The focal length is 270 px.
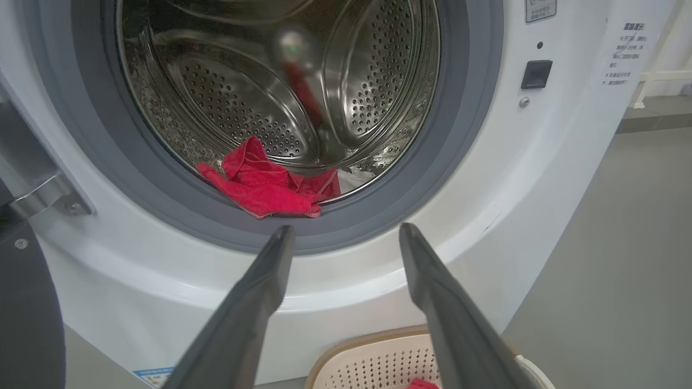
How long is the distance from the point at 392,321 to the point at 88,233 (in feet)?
1.119

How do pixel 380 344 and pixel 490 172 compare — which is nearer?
pixel 490 172

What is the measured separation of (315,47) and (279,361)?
0.534 metres

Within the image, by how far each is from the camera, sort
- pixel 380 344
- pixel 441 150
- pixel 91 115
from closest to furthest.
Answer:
pixel 91 115, pixel 441 150, pixel 380 344

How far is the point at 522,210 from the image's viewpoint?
9.88 inches

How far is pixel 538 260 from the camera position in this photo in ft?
0.917

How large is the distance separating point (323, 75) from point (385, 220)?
354 millimetres

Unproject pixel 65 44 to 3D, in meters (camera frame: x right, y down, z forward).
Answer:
(-0.171, -0.098, 0.146)

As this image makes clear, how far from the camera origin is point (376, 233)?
27.4 centimetres

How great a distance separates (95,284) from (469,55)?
390mm

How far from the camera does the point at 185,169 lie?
0.271m

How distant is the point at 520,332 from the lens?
0.419 meters

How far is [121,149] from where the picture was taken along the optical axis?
19.4 centimetres

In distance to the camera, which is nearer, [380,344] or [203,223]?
[203,223]

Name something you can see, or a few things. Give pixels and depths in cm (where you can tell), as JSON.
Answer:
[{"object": "grey seal", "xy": [360, 220], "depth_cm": 26.8}, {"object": "washing machine door", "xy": [24, 313]}]

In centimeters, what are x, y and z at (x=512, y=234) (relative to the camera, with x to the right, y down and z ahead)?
(17.0, 2.9, 26.6)

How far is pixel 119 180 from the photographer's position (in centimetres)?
20.4

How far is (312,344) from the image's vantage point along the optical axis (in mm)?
375
